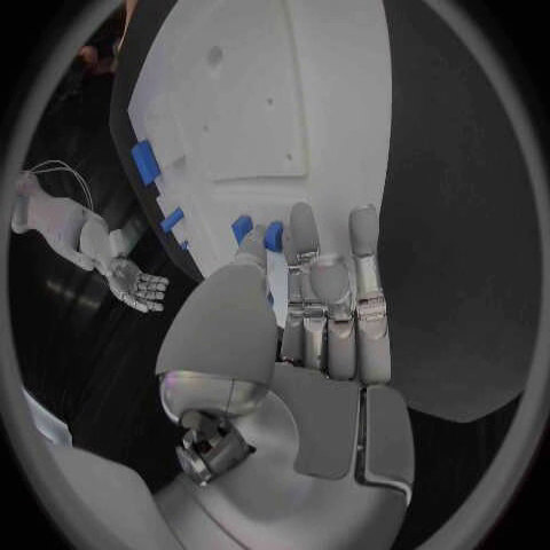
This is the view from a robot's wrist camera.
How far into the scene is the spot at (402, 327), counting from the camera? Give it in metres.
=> 0.135
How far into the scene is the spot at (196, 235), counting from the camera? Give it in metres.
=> 0.251
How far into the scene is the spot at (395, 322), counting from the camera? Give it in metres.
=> 0.139
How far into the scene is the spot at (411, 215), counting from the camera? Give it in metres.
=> 0.077
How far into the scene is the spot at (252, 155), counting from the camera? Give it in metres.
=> 0.105
